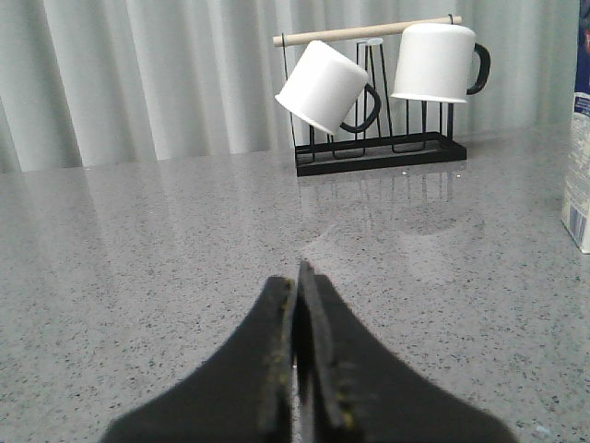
depth from camera for the spot at (435, 14)
I need it in meters. Tell me briefly.
Maybe 0.73 m.
How far is the spot at (402, 118) from where the picture was taken, in meters? Tell me briefly.
Maybe 0.74 m.
Given the spot at (528, 177) and the spot at (454, 369), return the one closer to the camera. Answer in a sentence.
The spot at (454, 369) is nearer the lens.
distance from camera to the spot at (59, 365), in meters? Tell me briefly.
0.27 m from the camera.
Estimate how far from the lens the spot at (4, 37) is. I need it in meters. Answer in a sentence.
I'd estimate 0.73 m.
At what distance from the camera does the spot at (277, 345) appear, in meters? Tell me briefly.
Around 0.08 m.
Work out how far the spot at (277, 345) is from the spot at (435, 14). I need it in meters. Tell me briefly.
About 0.76 m apart.
